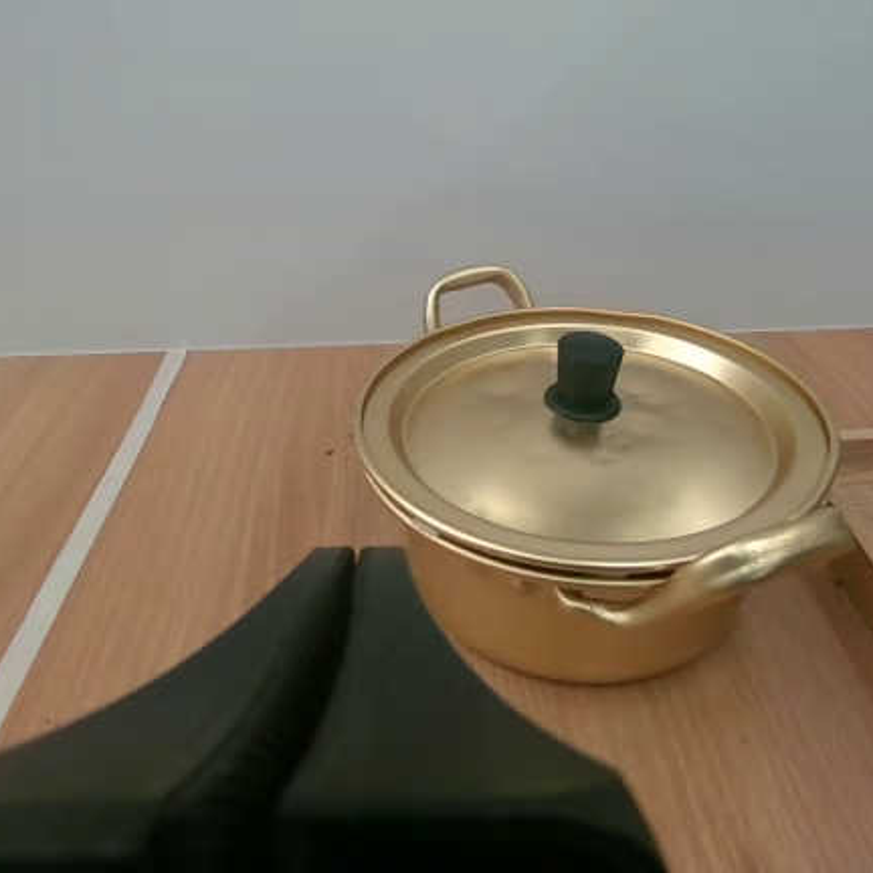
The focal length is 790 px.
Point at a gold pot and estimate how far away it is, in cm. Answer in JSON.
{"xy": [597, 473], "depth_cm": 25.4}
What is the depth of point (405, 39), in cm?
40.4
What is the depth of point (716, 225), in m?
0.46
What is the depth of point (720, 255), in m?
0.47
